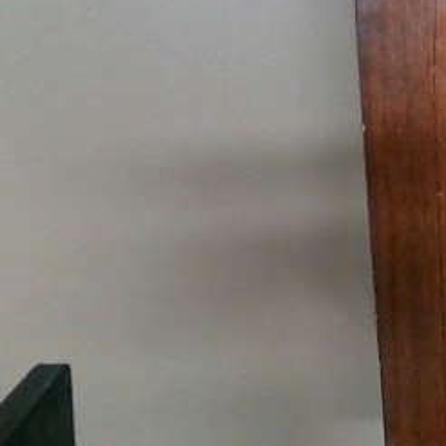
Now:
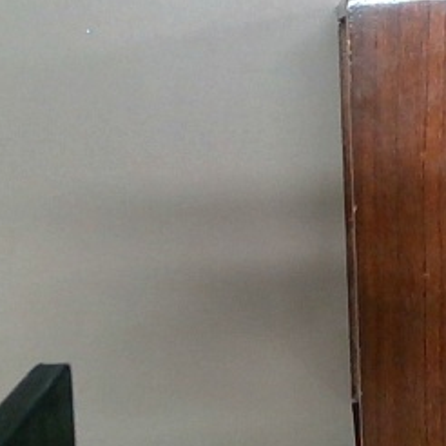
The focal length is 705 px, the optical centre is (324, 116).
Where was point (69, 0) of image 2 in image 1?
out of view
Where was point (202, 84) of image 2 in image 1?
[213, 16]
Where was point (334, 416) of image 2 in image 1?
[359, 346]
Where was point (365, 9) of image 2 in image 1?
out of view
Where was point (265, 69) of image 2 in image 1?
out of view
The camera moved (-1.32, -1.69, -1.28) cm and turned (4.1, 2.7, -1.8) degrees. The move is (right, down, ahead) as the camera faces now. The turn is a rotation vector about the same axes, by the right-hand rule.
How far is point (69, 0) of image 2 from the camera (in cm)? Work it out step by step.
Same point in image 1: out of view, so can't triangulate
Estimated depth: about 55.9 cm
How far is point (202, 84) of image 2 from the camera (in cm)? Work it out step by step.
Same point in image 1: (213, 16)
Lens distortion: small
With the camera's turn undone = (213, 16) rotated by (-4.1, -2.7, 1.8) degrees = (182, 62)
Disparity in y = 62 - 84 = -22 px
Pixels from centre = 62 - 116 = -54 px
Depth = (focal length * move down - pixels from centre * move ahead) / disparity = (705 * (-1.69) - (-54) * (-1.28)) / (-22) = (-1191.45 - 69.12) / (-22) = -1260.57 / (-22) = 57.3 cm
